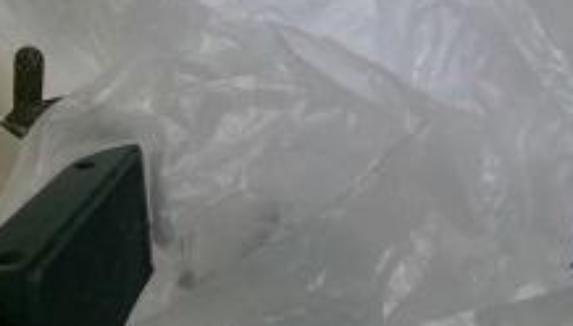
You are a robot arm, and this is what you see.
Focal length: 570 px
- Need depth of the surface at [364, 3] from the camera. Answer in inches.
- About 7.2 in.
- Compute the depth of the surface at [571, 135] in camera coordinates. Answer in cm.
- About 15.3 cm.
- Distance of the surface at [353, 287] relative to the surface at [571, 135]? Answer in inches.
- About 3.2 in.
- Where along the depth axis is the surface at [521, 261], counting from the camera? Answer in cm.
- About 12.9 cm.
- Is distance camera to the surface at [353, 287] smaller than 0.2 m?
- Yes.
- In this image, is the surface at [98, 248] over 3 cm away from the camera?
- Yes.
